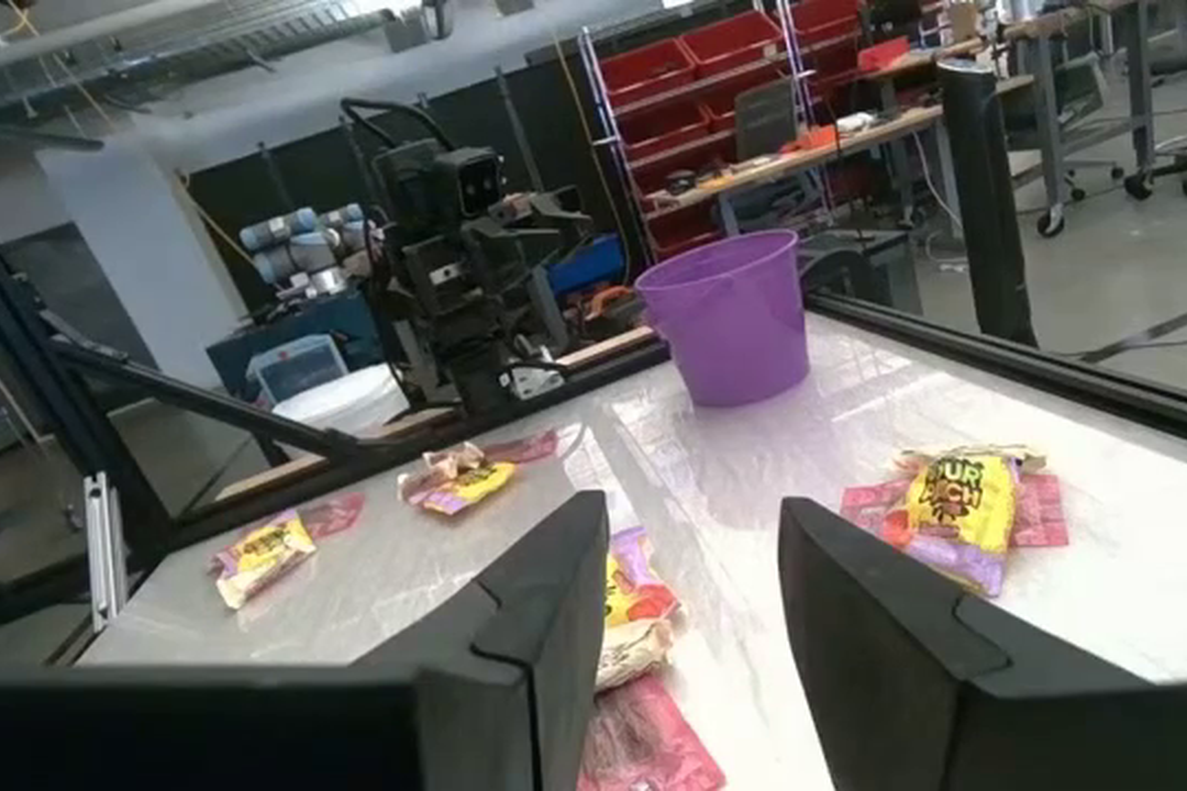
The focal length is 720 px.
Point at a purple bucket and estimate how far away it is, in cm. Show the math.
Pixel: (719, 293)
Edge pixels: (668, 344), (802, 299)
Apparent span = sqrt((802 - 668)^2 + (344 - 299)^2) = 141 px
Real span ≈ 11.5 cm
Distance from the camera = focal length * real span / apparent span = 720 * 11.5 / 141 = 58.7 cm
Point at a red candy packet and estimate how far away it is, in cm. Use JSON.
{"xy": [1040, 526], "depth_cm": 34.8}
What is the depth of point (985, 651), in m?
0.062
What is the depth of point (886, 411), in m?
0.516
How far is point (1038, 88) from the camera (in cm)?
339.9
